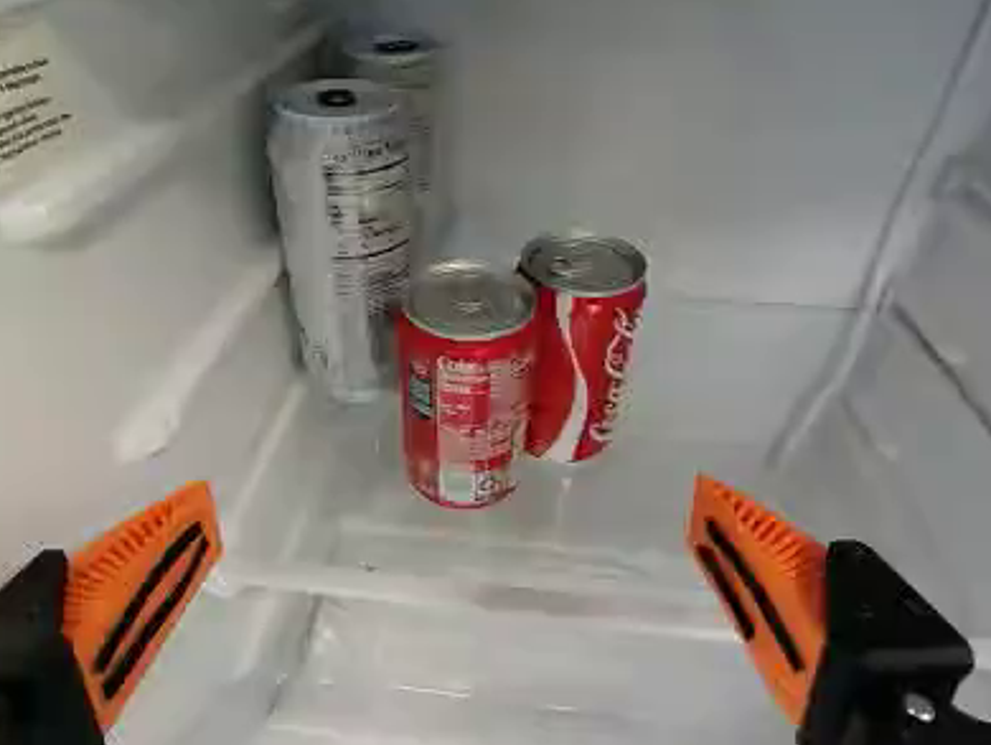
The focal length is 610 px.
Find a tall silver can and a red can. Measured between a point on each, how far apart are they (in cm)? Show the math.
Tall silver can: pixel (336, 146), depth ≈ 25.5 cm
Red can: pixel (466, 326), depth ≈ 23.6 cm
Offset in the image plane ≈ 9.4 cm
Depth offset = 25.5 - 23.6 = 1.9 cm
Distance = √(offset in the image plane² + depth offset²) = √(9.4² + 1.9²) = 9.6 cm
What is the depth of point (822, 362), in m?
0.46
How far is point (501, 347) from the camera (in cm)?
23.7
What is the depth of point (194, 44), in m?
0.22
